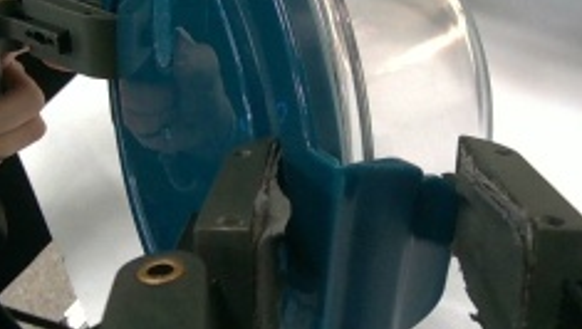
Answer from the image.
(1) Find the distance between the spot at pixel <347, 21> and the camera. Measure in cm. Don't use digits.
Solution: Ten centimetres.
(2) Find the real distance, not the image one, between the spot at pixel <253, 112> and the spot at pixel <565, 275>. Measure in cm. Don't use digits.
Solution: Six centimetres.
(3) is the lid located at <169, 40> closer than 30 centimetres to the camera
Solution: Yes.
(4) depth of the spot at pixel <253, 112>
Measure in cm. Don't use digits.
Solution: Eleven centimetres.
